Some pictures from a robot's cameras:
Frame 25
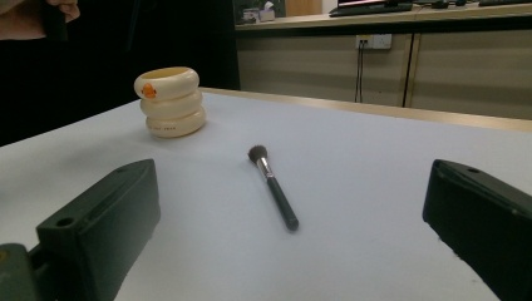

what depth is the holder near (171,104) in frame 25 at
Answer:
Around 16.6 inches.
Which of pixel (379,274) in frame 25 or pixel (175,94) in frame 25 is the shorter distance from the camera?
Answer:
Pixel (379,274) in frame 25 is closer to the camera.
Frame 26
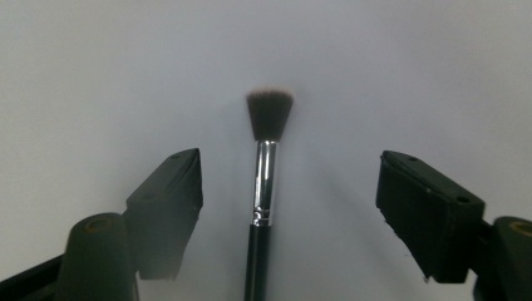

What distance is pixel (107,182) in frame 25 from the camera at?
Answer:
The camera is 2.8 inches from pixel (107,182) in frame 25.
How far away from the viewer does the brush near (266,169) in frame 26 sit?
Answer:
The depth is 5.9 inches.
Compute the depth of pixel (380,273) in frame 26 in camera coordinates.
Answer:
5.9 inches, roughly.
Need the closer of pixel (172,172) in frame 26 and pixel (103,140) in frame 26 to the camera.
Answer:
Pixel (172,172) in frame 26 is closer to the camera.
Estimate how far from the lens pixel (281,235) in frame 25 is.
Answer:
9.5 inches.
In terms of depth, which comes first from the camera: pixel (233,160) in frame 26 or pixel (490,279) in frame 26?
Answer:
Pixel (490,279) in frame 26 is the nearer one.
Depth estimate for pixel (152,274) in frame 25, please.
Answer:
Estimated at 8.6 inches.
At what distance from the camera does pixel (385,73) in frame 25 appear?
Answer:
Approximately 56.5 inches.
